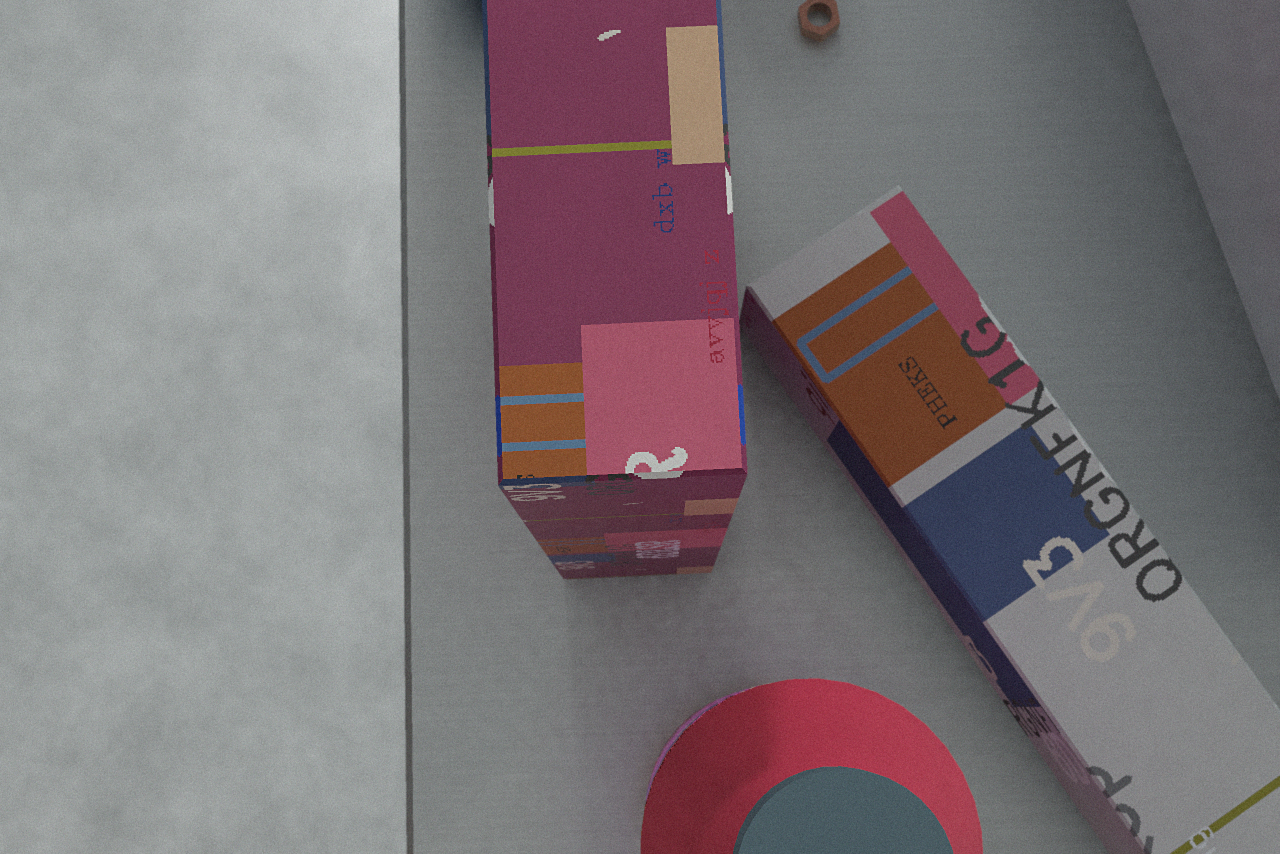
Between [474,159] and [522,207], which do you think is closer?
[522,207]

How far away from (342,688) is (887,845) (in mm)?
959

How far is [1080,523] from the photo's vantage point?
0.382m

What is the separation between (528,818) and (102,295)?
0.883 m

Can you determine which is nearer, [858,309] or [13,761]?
[858,309]

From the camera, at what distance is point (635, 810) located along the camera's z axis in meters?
0.412

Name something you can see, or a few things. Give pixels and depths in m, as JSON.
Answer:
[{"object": "nut", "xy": [818, 30], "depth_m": 0.438}]

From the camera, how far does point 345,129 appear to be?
4.010 ft

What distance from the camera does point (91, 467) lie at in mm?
1185

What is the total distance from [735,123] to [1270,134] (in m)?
0.127

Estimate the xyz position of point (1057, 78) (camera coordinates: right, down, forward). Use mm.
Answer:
(105, -88, 440)

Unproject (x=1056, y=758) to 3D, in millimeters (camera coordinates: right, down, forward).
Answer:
(94, 75, 397)

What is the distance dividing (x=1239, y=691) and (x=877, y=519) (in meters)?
0.091

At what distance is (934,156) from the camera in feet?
1.435

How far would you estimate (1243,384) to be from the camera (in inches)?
16.81

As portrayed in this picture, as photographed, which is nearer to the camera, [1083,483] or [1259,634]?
[1083,483]

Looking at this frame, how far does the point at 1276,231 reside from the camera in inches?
15.71

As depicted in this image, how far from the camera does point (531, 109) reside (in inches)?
10.11
